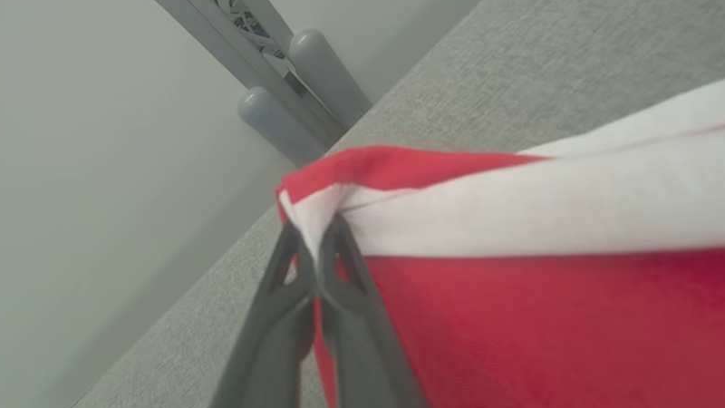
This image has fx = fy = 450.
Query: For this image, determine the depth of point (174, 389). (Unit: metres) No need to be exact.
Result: 0.20 metres
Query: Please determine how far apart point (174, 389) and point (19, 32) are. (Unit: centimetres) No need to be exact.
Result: 25 centimetres
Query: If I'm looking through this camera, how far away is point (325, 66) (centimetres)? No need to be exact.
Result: 42 centimetres
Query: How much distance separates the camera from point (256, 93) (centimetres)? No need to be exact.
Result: 40 centimetres
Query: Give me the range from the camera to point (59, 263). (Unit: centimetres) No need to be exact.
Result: 39 centimetres
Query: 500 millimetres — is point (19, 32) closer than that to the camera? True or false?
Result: True
